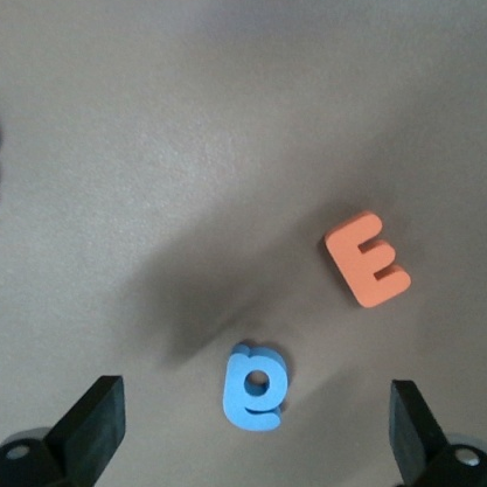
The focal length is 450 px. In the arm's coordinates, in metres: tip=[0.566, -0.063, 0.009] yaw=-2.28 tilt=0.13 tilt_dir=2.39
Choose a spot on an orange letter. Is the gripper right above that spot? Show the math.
Orange letter: at (364, 259)
Spot straight below the gripper: (259, 384)
Error right in the image ≈ 0.039 m
Error up in the image ≈ 0.050 m
Image right, in the arm's axes = (cos(yaw), sin(yaw)) = (cos(-2.28), sin(-2.28)) = (-0.651, -0.759)
Image up, in the arm's axes = (-sin(yaw), cos(yaw)) = (0.759, -0.651)
Move = error right × image right + error up × image up = 0.039 × (-0.651, -0.759) + 0.050 × (0.759, -0.651) = (0.013, -0.062) m
Target = tip + move = (0.566, -0.063) + (0.013, -0.062) = (0.579, -0.125) m
Length of the move = √(0.013² + (-0.062)²) = 0.063 m
Lined up (within 0.02 m)? 0.063 ≥ 0.02, so no
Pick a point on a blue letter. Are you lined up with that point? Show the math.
Blue letter: at (250, 405)
Spot straight below the gripper: (259, 384)
Error right in the image ≈ -0.003 m
Error up in the image ≈ -0.008 m
Image right, in the arm's axes = (cos(yaw), sin(yaw)) = (cos(-2.28), sin(-2.28)) = (-0.651, -0.759)
Image up, in the arm's axes = (-sin(yaw), cos(yaw)) = (0.759, -0.651)
Move = error right × image right + error up × image up = -0.003 × (-0.651, -0.759) + (-0.008) × (0.759, -0.651) = (-0.004, 0.007) m
Target = tip + move = (0.566, -0.063) + (-0.004, 0.007) = (0.562, -0.056) m
Length of the move = √((-0.004)² + 0.007²) = 0.008 m
Lined up (within 0.02 m)? 0.008 < 0.02, so yes
